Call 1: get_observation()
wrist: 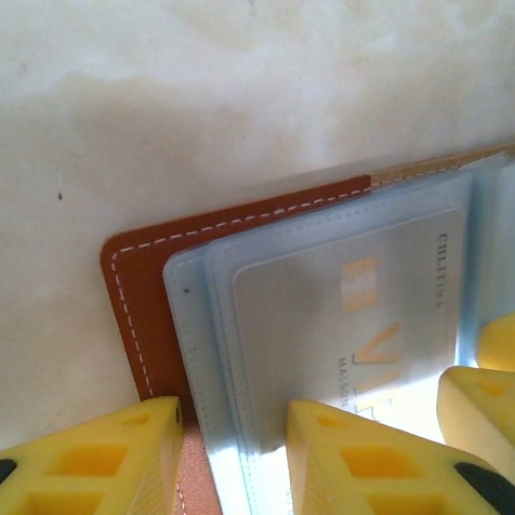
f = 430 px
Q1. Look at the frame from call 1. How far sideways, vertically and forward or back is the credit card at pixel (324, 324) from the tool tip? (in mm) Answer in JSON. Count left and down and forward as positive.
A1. {"left_mm": -19, "down_mm": -21, "forward_mm": 6}

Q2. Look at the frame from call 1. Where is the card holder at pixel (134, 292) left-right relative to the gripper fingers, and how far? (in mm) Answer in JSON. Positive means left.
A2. {"left_mm": 19}

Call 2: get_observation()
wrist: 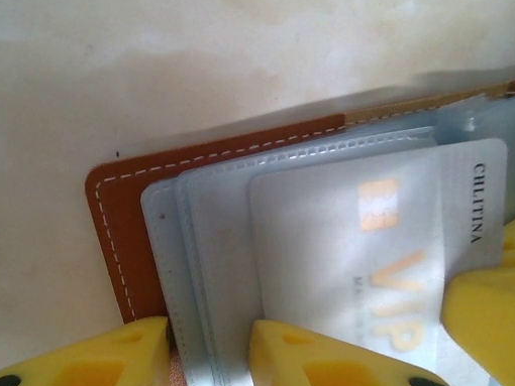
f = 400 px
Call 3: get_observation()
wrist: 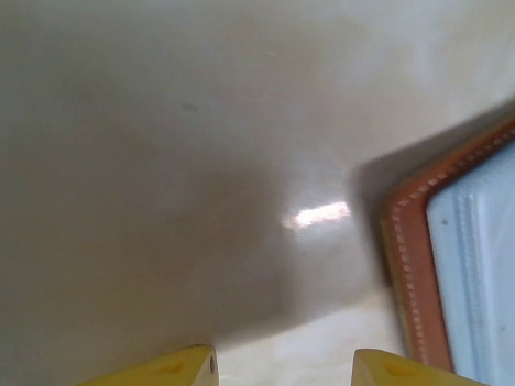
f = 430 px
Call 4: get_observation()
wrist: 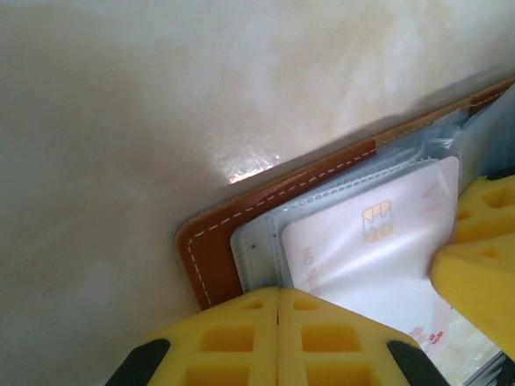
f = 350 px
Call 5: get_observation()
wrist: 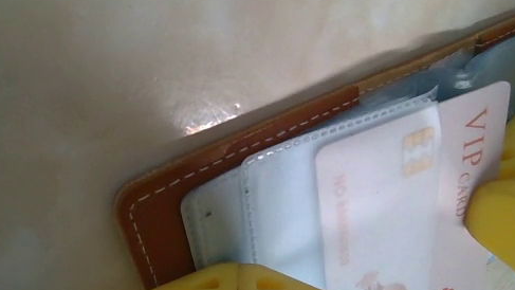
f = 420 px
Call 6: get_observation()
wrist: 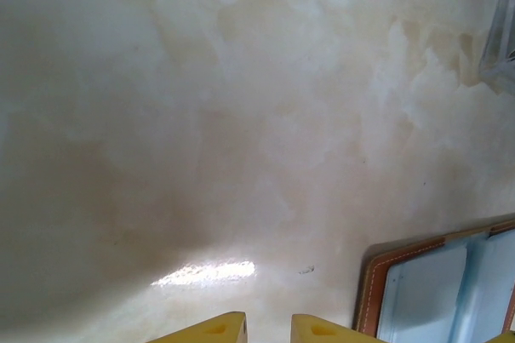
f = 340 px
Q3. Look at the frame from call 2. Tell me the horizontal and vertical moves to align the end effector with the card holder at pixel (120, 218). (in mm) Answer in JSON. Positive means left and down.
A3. {"left_mm": 20, "down_mm": -30}

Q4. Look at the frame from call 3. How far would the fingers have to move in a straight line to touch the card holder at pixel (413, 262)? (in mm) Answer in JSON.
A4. {"result_mm": 37}

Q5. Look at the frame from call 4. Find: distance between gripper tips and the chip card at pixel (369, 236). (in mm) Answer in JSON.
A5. {"result_mm": 31}

